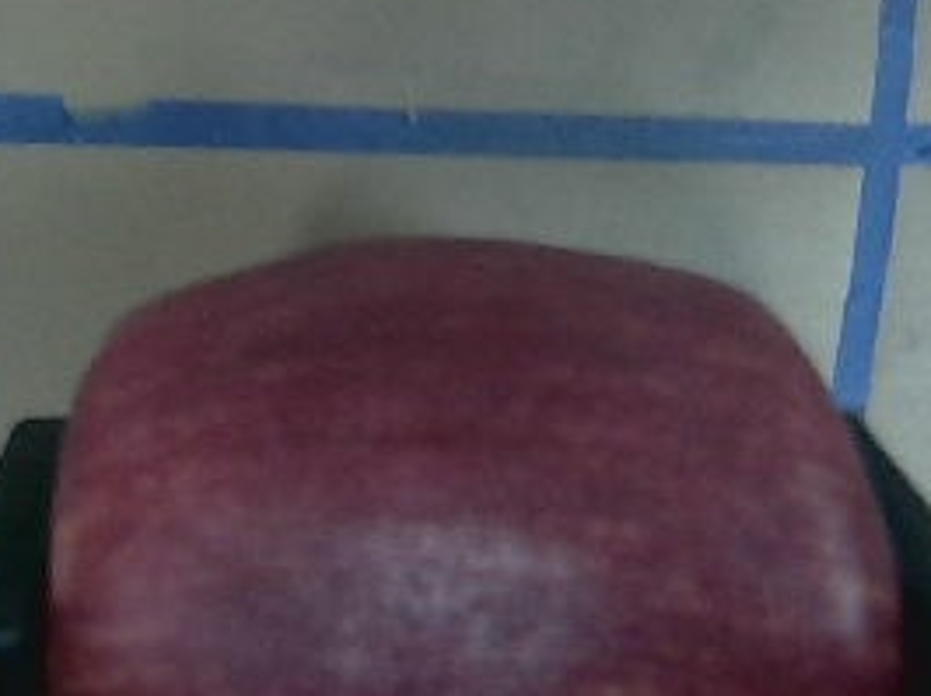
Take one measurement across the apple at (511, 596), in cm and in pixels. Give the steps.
True size: about 6.2 cm
Edges: (50, 596), (897, 596)
Size in pixels = 897 - 50 = 847 px
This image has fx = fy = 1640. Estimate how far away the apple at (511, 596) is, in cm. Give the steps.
Distance from the camera = focal length * true size / size in pixels = 1640 * 6.2 / 847 = 12.0 cm
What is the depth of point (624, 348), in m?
0.128
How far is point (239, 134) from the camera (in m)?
0.327
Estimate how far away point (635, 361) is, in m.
0.126
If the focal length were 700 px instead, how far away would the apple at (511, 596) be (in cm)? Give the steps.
Distance from the camera = focal length * true size / size in pixels = 700 * 6.2 / 847 = 5.1 cm
